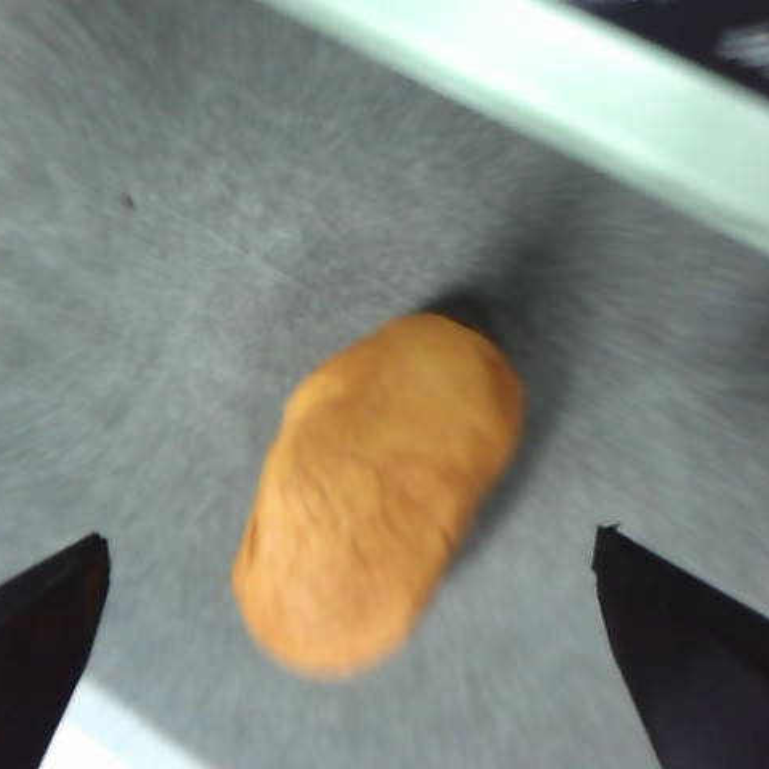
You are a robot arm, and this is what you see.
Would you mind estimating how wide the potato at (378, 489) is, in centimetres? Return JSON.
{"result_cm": 4.8}
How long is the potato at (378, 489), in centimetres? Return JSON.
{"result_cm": 8.8}
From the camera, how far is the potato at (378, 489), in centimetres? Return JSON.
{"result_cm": 15.5}
